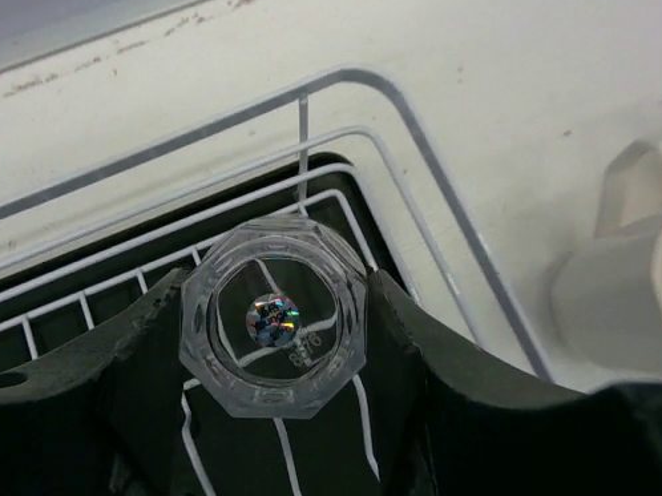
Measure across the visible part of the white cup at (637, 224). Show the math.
True size: about 10.9 cm
Endpoints: (637, 142), (637, 369)
Size in pixels = 369 - 142 = 227 px
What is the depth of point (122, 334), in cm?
9.8
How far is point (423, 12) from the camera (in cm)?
36.8
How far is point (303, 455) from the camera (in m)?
0.258
